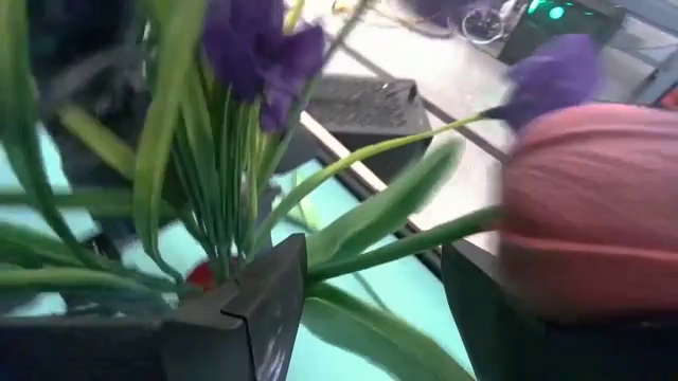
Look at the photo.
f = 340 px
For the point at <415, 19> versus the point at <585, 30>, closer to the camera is the point at <585, 30>.
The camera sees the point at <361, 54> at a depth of 203 centimetres.
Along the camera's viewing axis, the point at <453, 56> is 218 centimetres out.
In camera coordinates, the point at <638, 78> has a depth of 238 centimetres.
